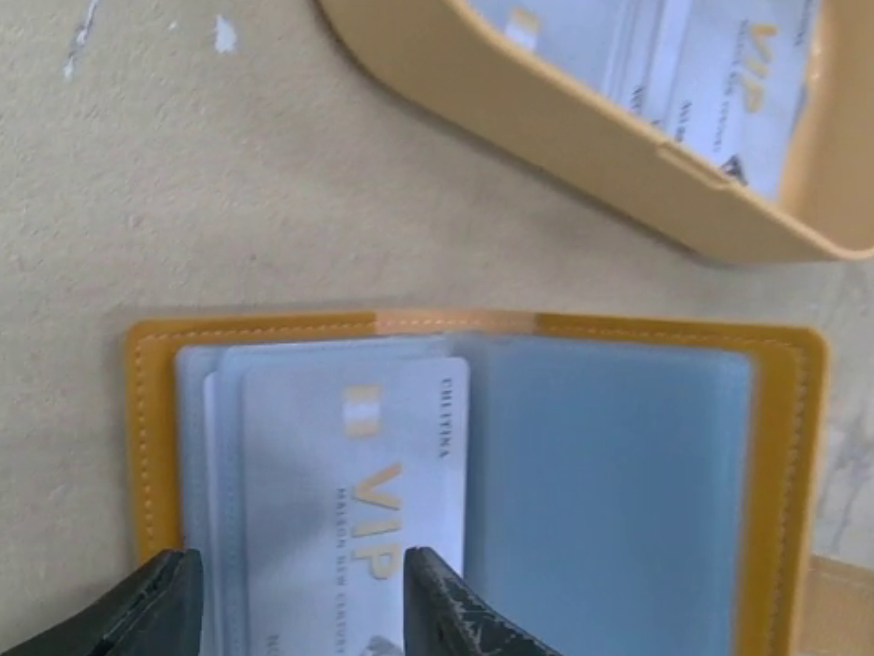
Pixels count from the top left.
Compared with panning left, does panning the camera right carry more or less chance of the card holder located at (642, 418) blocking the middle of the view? more
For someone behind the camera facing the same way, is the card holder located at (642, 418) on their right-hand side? yes
